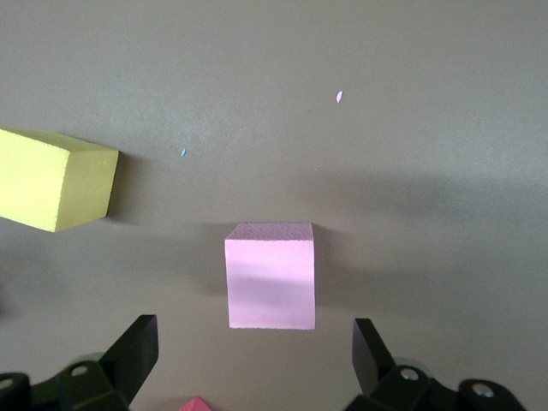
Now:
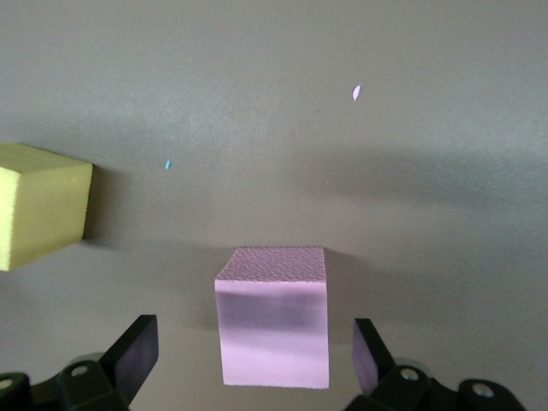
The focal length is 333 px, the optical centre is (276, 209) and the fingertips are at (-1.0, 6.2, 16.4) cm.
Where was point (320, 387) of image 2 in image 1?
[308, 328]
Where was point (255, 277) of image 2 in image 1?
[257, 238]
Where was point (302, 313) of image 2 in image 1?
[293, 266]
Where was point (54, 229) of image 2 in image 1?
[87, 202]
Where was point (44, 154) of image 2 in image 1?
[79, 141]
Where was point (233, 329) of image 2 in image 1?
[238, 280]
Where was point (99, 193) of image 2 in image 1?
[123, 176]
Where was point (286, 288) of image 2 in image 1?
[282, 245]
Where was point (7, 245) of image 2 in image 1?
[55, 210]
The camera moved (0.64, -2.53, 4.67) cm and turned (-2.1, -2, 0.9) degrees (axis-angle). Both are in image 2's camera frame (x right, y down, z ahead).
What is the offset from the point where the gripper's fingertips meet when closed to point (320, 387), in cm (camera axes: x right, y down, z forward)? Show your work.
Match in image 1: (308, 328)
Lens distortion: small
Without the rotation = (308, 328) rotated by (2.1, 2, -0.9) degrees = (321, 314)
Disparity in y = 314 - 387 = -73 px
Pixels from centre = 314 - 209 = 105 px
Depth = (focal length * move down - pixels from centre * move ahead) / disparity = (333 * (-2.53) - 105 * 4.67) / (-73) = (-842.49 - 490.35) / (-73) = -1332.84 / (-73) = 18.3 cm
Right of the camera = (x - centre x) * depth / focal length = (320 - 276) * 18.3 / 333 = 2.4 cm
Down from the camera = (y - centre y) * depth / focal length = (387 - 209) * 18.3 / 333 = 9.8 cm
Offset = (right, down, depth) - fingertips = (2.4, 9.8, 18.3) - (-1.0, 6.2, 16.4) = (3.4, 3.6, 1.9) cm
Would closing now pinch that exact spot? no
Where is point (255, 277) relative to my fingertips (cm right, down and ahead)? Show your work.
Match in image 1: (257, 238)
Lens distortion: small
Without the rotation = (257, 238) rotated by (2.1, 2, -0.9) degrees = (269, 226)
Disparity in y = 226 - 277 = -51 px
Pixels from centre = 226 - 209 = 17 px
Depth = (focal length * move down - pixels from centre * move ahead) / disparity = (333 * (-2.53) - 17 * 4.67) / (-51) = (-842.49 - 79.39) / (-51) = -921.88 / (-51) = 18.1 cm
Right of the camera = (x - centre x) * depth / focal length = (255 - 276) * 18.1 / 333 = -1.1 cm
Down from the camera = (y - centre y) * depth / focal length = (277 - 209) * 18.1 / 333 = 3.7 cm
Offset = (right, down, depth) - fingertips = (-1.1, 3.7, 18.1) - (-1.0, 6.2, 16.4) = (-0.1, -2.5, 1.7) cm
Would closing now pinch that exact spot? no
